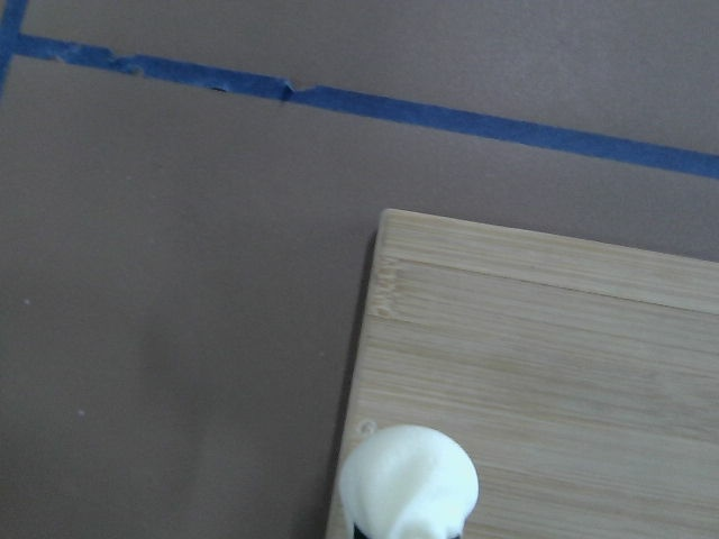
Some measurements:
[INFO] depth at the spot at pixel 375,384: 191 mm
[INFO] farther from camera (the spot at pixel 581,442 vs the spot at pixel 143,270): the spot at pixel 143,270
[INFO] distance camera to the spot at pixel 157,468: 205 mm
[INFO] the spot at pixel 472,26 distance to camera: 226 mm
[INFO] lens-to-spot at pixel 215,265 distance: 215 mm
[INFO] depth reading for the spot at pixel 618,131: 219 mm
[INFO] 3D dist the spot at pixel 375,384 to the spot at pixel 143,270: 108 mm
